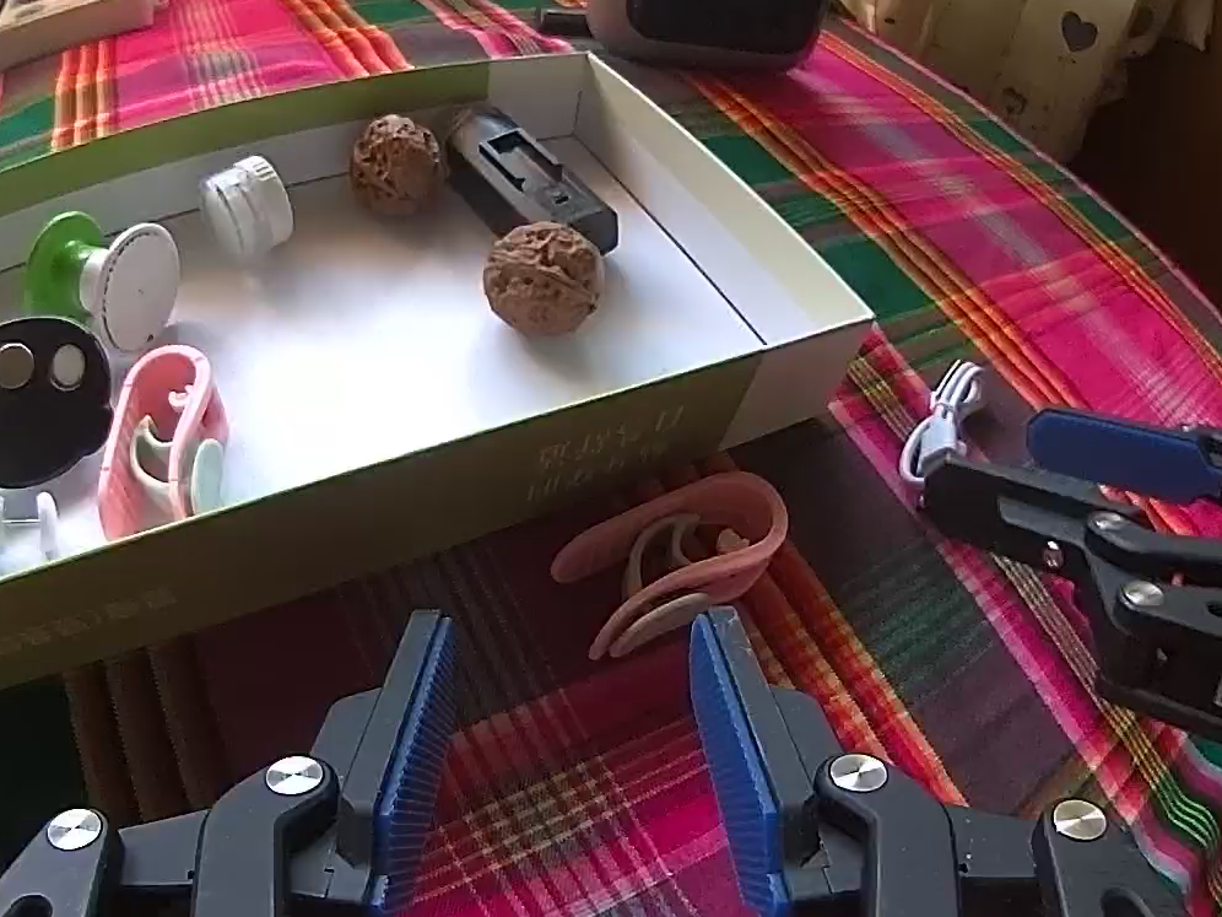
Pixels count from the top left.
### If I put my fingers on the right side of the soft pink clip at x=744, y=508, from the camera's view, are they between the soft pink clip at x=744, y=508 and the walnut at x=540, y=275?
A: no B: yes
A: no

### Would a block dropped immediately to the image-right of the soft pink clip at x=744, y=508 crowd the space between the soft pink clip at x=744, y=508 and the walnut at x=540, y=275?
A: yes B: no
B: no

